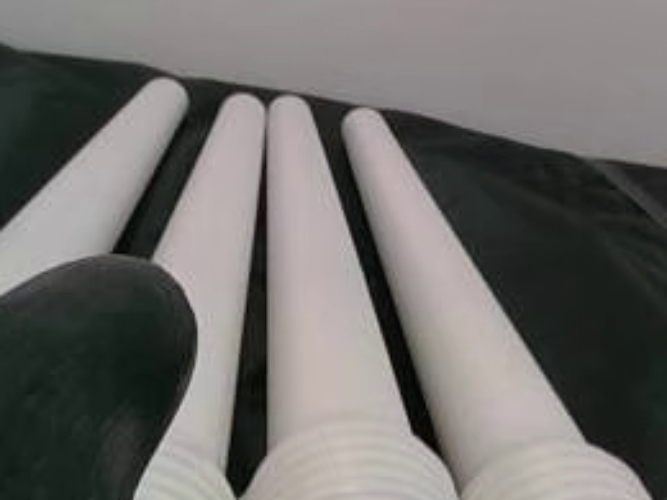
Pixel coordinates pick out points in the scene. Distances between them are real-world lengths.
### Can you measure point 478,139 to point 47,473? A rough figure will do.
It comes to 62 centimeters.

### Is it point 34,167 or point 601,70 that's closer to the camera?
It looks like point 34,167 is nearer.

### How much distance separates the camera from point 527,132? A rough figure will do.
Roughly 67 centimeters from the viewpoint.

